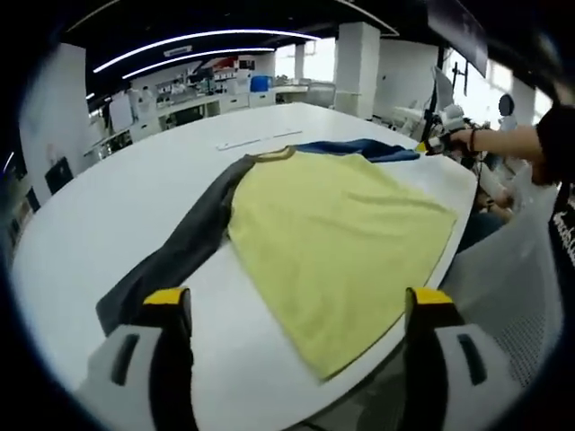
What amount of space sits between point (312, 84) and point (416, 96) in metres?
3.123

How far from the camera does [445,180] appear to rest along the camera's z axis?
1.350ft

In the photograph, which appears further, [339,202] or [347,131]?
[347,131]

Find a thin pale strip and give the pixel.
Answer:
(257, 139)

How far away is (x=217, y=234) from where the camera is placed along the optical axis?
0.258 metres

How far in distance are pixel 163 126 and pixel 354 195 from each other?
254.5 cm

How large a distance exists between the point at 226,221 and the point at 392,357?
28.5cm

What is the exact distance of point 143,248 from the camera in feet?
0.742

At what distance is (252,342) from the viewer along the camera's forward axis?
0.151 meters

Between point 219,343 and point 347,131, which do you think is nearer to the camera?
point 219,343

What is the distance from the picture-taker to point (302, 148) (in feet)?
1.605

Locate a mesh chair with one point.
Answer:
[508, 297]

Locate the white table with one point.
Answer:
[118,180]

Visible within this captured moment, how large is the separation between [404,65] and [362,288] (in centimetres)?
560.4

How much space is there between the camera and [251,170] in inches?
15.68

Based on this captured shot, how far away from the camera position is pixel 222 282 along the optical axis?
202mm

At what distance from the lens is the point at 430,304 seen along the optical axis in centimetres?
7.1

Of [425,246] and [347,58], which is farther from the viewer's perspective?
[347,58]

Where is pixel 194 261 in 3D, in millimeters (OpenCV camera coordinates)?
(-135, 67, 220)

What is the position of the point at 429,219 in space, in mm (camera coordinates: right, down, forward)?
(244, 15, 287)
